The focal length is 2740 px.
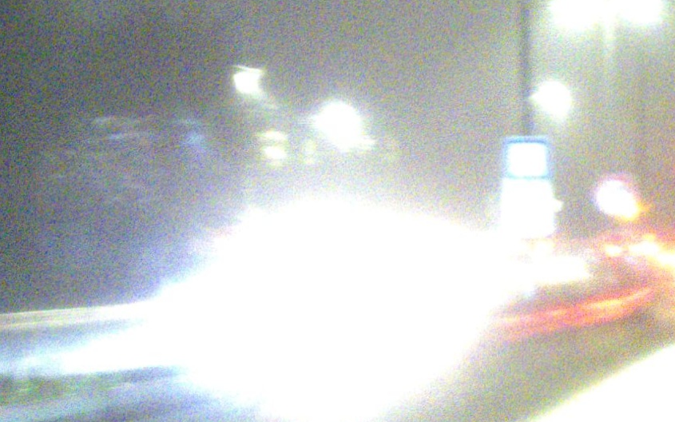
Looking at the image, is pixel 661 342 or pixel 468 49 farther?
pixel 661 342

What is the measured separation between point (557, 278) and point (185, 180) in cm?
2585

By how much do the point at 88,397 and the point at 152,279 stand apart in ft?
159

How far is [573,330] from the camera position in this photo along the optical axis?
3688 cm

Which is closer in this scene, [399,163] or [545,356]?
[545,356]

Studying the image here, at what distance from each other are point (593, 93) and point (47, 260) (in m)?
25.9

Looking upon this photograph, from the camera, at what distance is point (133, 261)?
6155 centimetres

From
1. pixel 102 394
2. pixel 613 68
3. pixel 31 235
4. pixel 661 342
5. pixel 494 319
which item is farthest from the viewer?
pixel 31 235

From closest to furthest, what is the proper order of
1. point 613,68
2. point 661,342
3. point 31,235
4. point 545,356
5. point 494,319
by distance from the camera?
point 494,319
point 545,356
point 613,68
point 661,342
point 31,235

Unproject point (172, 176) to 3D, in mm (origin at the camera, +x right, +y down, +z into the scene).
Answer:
(-3785, -783, 62451)

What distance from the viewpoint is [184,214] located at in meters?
62.3

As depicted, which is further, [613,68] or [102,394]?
[613,68]

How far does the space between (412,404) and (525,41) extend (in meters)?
15.1

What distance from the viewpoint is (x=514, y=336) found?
3033 centimetres

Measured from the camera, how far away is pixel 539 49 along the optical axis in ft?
123

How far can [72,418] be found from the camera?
45.0 feet

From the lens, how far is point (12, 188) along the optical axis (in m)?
61.4

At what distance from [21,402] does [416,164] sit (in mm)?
24470

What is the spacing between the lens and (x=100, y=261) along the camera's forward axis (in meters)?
62.7

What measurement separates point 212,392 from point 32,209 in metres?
45.1

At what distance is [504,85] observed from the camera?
37553mm

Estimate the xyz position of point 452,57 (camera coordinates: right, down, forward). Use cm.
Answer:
(157, -207, 3743)

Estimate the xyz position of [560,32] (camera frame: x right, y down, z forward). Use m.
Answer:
(3.03, -2.41, 37.45)
